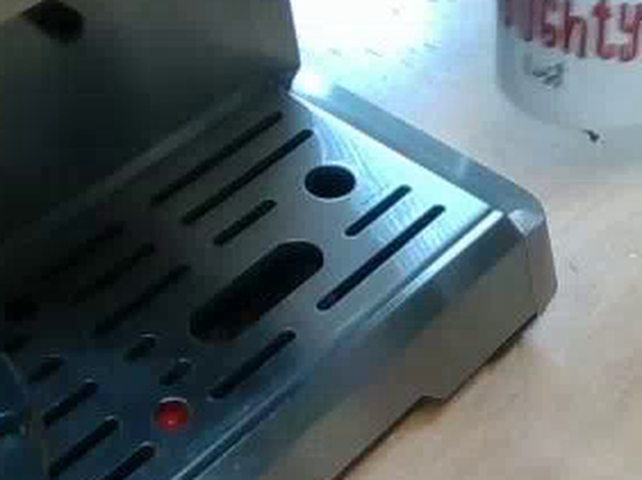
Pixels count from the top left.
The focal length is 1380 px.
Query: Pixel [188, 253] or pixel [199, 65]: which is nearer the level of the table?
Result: pixel [188, 253]
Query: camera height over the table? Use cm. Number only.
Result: 38.7
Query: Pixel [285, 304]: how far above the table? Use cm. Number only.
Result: 5.6
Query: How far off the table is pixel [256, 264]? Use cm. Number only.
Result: 5.6
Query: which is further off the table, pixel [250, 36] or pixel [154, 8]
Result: pixel [154, 8]
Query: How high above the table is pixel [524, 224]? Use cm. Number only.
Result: 5.4
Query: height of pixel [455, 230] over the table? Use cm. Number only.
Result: 5.8
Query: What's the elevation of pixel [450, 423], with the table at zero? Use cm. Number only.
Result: 0.0
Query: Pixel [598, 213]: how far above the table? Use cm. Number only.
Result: 0.0
